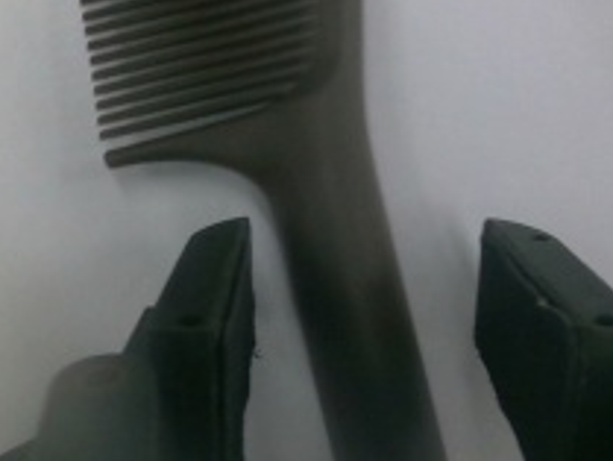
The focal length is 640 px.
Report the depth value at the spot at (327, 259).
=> 9.6 cm.
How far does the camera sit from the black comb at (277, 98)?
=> 11.4 cm.
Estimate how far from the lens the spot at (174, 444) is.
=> 7.2 cm.
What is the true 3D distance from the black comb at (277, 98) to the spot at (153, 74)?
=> 2.3 cm.
